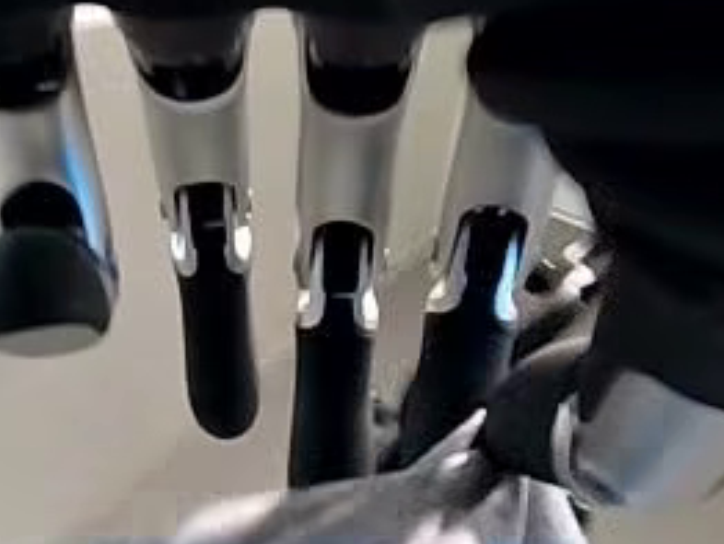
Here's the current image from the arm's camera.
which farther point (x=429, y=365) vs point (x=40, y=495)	Point (x=40, y=495).
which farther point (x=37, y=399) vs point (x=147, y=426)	Point (x=147, y=426).
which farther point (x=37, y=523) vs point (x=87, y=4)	Point (x=37, y=523).
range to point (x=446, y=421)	14.3 cm.
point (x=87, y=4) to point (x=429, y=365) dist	7.8 cm.
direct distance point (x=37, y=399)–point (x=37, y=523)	12.6 cm.
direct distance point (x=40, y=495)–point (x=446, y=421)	67.0 cm.
